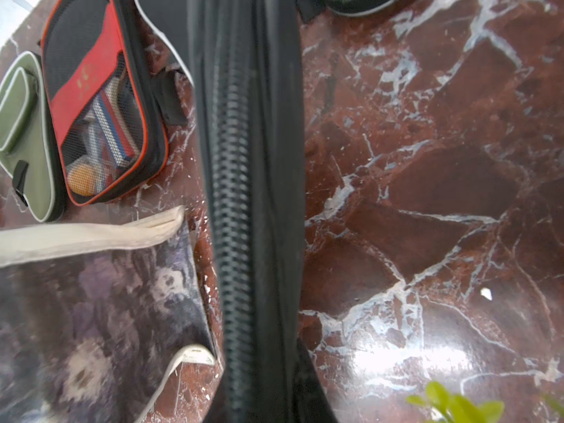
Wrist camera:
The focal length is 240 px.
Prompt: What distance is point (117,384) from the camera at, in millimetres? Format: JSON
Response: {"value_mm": 176}

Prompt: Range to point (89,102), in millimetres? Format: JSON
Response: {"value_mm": 283}

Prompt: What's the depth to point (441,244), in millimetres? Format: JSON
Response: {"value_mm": 179}

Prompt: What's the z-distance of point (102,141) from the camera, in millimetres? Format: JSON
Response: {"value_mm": 276}

